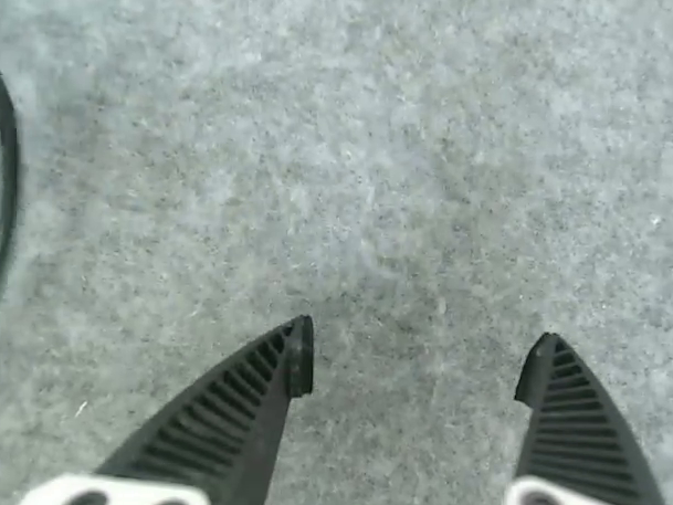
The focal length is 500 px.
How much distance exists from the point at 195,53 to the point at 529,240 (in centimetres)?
12.7

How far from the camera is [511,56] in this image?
183 millimetres

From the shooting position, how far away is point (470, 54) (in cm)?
17.9

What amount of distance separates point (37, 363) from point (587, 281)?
0.174 m

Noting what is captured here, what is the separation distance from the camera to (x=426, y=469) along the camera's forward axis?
15.5cm

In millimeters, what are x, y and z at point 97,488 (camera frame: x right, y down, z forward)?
(-33, 33, 70)

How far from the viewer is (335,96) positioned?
16.6 centimetres

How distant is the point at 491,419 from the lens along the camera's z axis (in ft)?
0.531

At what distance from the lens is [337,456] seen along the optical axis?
0.149 metres

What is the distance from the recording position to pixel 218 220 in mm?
151

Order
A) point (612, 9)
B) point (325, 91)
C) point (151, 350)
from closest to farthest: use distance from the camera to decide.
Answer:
point (151, 350), point (325, 91), point (612, 9)

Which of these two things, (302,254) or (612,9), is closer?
(302,254)

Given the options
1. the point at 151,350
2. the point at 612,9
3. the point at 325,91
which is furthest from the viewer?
the point at 612,9

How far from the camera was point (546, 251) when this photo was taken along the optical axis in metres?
0.174

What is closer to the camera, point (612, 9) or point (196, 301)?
point (196, 301)

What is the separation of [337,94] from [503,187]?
65mm

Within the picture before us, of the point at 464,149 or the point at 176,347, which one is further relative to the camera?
the point at 464,149

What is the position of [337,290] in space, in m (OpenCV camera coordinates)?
(0.000, 0.012, 0.156)

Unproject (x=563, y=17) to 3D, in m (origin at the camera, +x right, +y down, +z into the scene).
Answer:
(0.085, -0.089, 0.191)

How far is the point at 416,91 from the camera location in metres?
0.172

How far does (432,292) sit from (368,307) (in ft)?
0.073

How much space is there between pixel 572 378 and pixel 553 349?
0.038 feet

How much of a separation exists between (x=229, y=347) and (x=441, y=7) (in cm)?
13.8
